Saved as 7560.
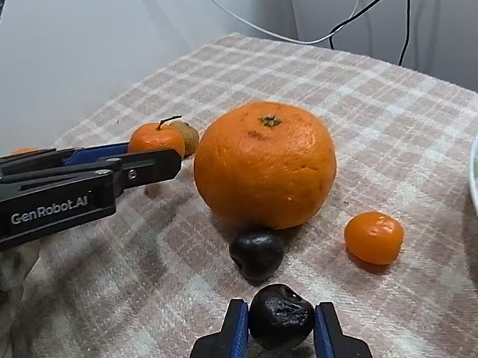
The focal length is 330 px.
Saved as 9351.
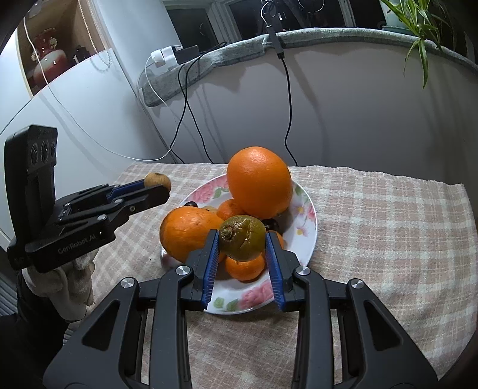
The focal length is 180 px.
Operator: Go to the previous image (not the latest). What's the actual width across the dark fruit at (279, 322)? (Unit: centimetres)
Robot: 2.5 cm
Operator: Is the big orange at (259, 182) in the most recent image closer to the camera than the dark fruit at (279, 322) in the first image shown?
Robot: no
